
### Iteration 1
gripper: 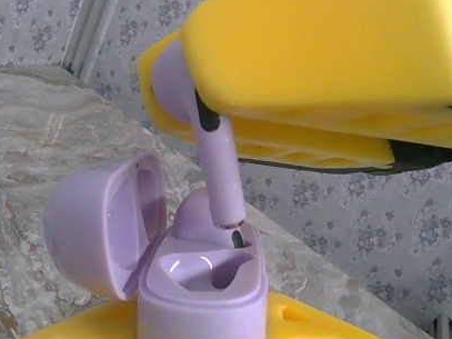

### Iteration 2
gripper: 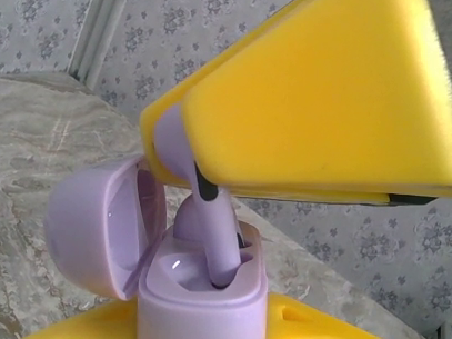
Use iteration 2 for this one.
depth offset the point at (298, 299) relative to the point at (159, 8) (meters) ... -0.214
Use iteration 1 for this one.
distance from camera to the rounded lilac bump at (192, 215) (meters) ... 0.084
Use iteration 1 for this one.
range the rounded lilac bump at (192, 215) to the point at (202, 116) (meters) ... 0.024
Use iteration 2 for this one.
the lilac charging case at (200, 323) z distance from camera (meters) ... 0.062
